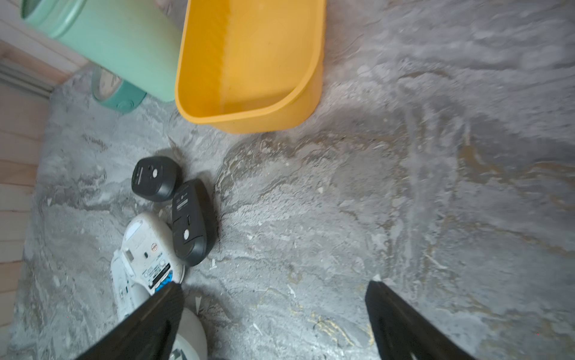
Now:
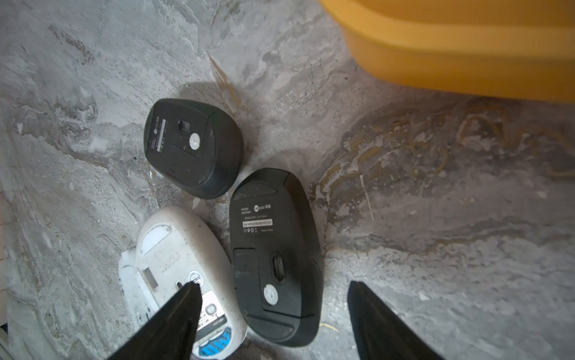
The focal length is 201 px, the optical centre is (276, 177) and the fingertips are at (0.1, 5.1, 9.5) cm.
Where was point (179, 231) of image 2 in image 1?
[146, 221]
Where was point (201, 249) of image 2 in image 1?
[158, 229]
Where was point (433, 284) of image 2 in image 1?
[262, 215]
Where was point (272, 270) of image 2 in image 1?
[187, 222]
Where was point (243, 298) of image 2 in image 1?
[175, 244]
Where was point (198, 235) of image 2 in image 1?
[157, 223]
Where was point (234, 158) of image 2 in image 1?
[173, 178]
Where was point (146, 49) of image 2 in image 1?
[137, 137]
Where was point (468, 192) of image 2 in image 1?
[267, 170]
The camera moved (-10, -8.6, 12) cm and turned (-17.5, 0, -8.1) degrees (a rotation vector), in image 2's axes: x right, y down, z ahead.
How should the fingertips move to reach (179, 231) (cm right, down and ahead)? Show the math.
Same point in image 1: (146, 221)
Lens distortion: small
With the camera's turn undone = (146, 221) rotated by (17.5, 0, 8.1) degrees = (146, 140)
Parallax in y = 140 - 231 = -91 px
Pixels from centre = 140 - 177 = -37 px
Depth = (focal length * move down - pixels from centre * move ahead) / parallax = (201 * (-8.6) - (-37) * 12) / (-91) = (-1728.6 - (-444)) / (-91) = -1284.6 / (-91) = 14.1 cm
Right of the camera ≈ -6.8 cm
Down from the camera ≈ 3.5 cm
Offset = (right, down, depth) - fingertips = (-6.8, 3.5, 14.1) - (0.1, 5.1, 9.5) = (-6.9, -1.6, 4.6) cm
Would closing now pinch that exact spot? no
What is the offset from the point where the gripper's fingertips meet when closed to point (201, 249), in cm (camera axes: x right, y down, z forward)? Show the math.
Same point in image 1: (158, 229)
Lens distortion: small
With the camera's turn undone = (158, 229) rotated by (17.5, 0, 8.1) degrees = (158, 150)
Parallax in y = 150 - 249 = -99 px
Pixels from centre = 150 - 177 = -27 px
Depth = (focal length * move down - pixels from centre * move ahead) / parallax = (201 * (-8.6) - (-27) * 12) / (-99) = (-1728.6 - (-324)) / (-99) = -1404.6 / (-99) = 14.2 cm
Right of the camera ≈ -5.3 cm
Down from the camera ≈ 4.7 cm
Offset = (right, down, depth) - fingertips = (-5.3, 4.7, 14.2) - (0.1, 5.1, 9.5) = (-5.4, -0.4, 4.7) cm
Would closing now pinch that exact spot? no
